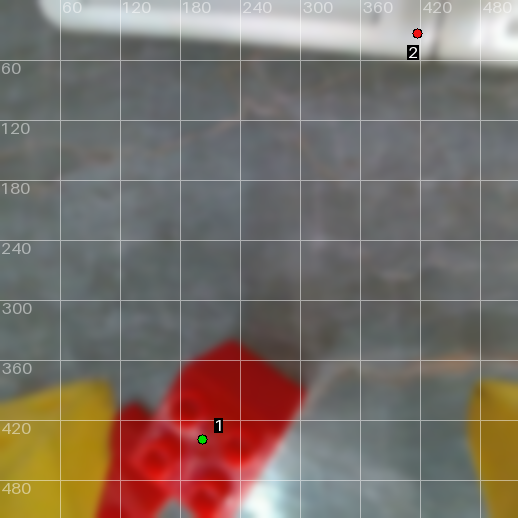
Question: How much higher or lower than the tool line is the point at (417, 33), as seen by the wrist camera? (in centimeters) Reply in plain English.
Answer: Moving 6.5 cm up aligns it.

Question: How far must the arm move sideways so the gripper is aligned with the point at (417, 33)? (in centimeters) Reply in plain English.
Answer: 3.2 cm right or so.

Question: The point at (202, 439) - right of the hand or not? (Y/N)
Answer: N.

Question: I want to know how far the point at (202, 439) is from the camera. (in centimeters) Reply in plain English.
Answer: Approximately 12.0 cm.

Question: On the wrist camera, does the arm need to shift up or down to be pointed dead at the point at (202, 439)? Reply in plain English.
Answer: Direction: down.

